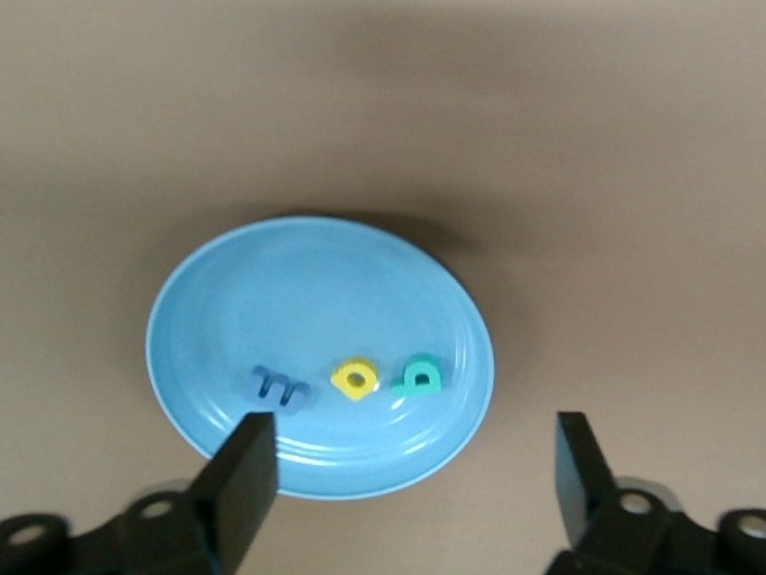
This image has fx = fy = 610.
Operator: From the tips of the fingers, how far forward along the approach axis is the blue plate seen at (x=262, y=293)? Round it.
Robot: 19 cm
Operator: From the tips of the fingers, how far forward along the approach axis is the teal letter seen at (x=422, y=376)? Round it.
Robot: 20 cm
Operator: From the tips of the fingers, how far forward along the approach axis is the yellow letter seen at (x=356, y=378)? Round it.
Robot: 20 cm
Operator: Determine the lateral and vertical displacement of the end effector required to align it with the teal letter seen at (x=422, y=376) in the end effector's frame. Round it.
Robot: 1 cm left / 6 cm down
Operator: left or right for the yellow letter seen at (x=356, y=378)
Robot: left
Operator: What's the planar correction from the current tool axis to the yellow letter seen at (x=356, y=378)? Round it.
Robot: 5 cm left / 6 cm down
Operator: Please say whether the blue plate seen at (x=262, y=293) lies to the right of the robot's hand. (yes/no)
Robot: no
